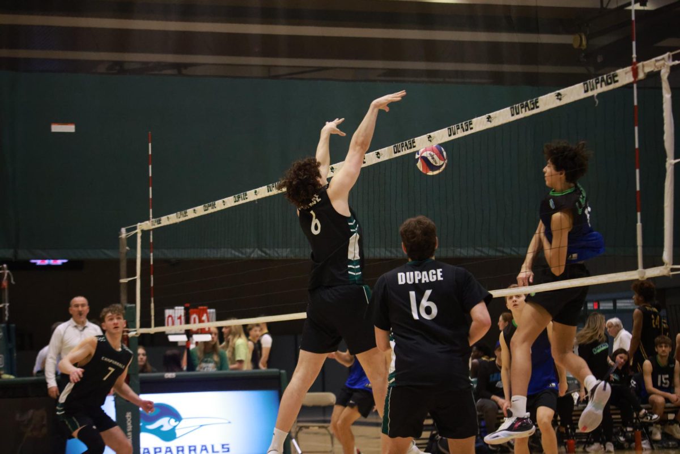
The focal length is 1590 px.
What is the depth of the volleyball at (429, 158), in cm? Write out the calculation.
Edges: (415, 158), (447, 158)
Actual span ≈ 24.8 cm
Span in pixels = 447 − 415 = 32 px
Depth = focal length × actual span ÷ span in pixels = 1590 × 24.8 ÷ 32 = 1232.2 cm
